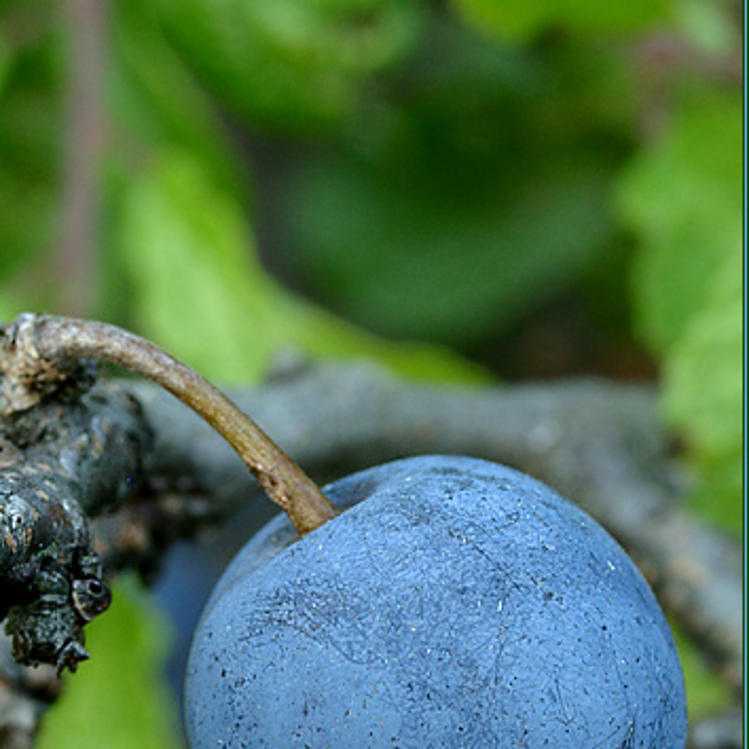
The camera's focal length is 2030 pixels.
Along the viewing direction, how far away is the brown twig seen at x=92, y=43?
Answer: Approximately 13.7 cm.
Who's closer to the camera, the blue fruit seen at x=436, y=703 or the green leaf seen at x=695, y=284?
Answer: The blue fruit is closer.
